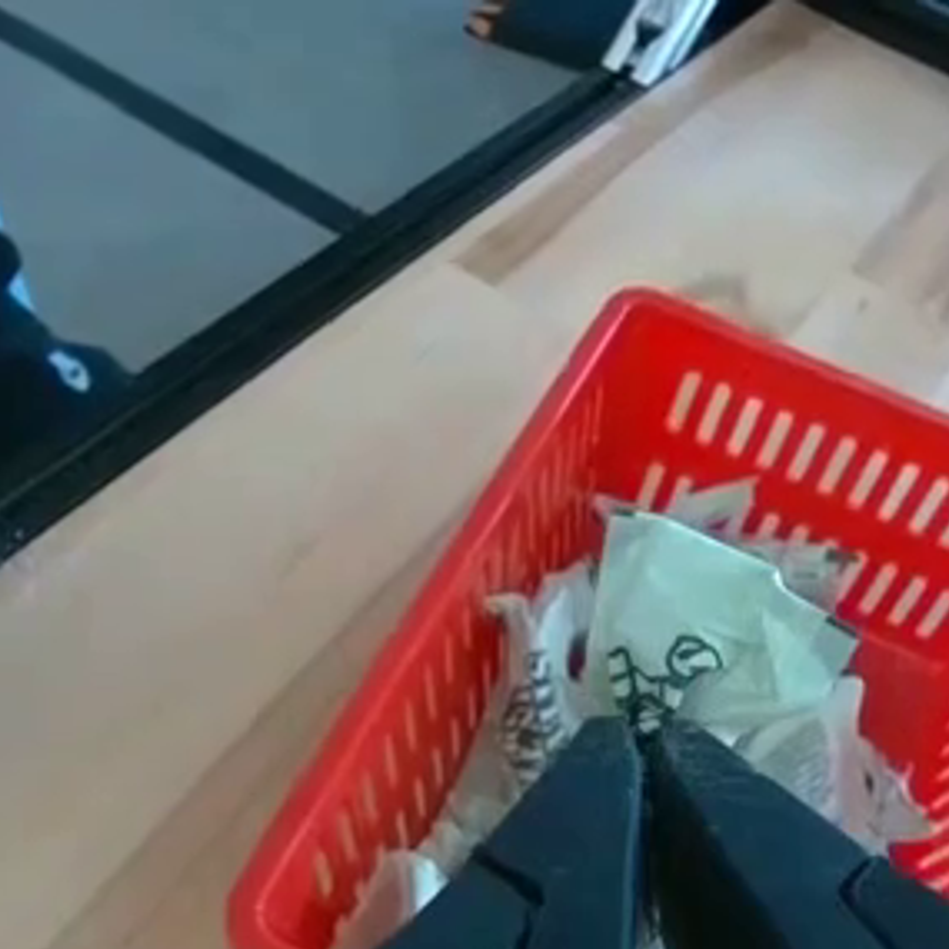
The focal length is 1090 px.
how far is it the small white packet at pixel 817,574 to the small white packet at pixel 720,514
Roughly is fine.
A string stretched from the small white packet at pixel 817,574 to the small white packet at pixel 720,514 would measure 1 inch.
